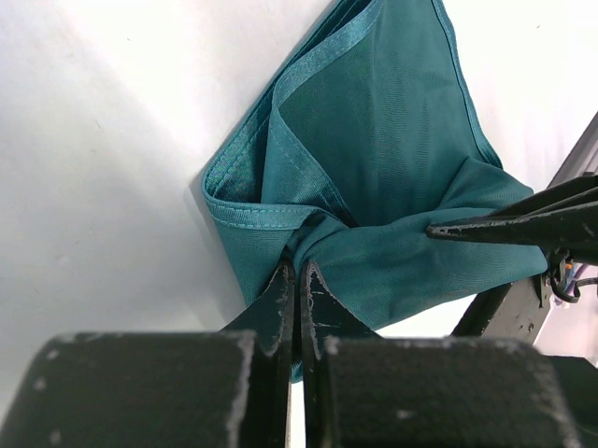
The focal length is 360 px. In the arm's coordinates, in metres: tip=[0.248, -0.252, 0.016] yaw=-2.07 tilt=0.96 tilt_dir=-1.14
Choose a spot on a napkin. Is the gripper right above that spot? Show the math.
Napkin: pixel (374, 140)
Where the gripper would land: (278, 262)
Offset right in the image ≈ 0.059 m
Offset up in the image ≈ 0.053 m
Image right, in the arm's axes = (cos(yaw), sin(yaw)) = (cos(-2.07), sin(-2.07)) = (-0.479, -0.878)
Image up, in the arm's axes = (-sin(yaw), cos(yaw)) = (0.878, -0.479)
Move = offset right × image right + offset up × image up = 0.059 × (-0.479, -0.878) + 0.053 × (0.878, -0.479) = (0.018, -0.077) m
Goal = tip + move = (0.248, -0.252) + (0.018, -0.077) = (0.266, -0.329) m
Distance to move = √(0.018² + (-0.077)²) = 0.079 m
Lined up (within 0.02 m)? 0.079 ≥ 0.02, so no
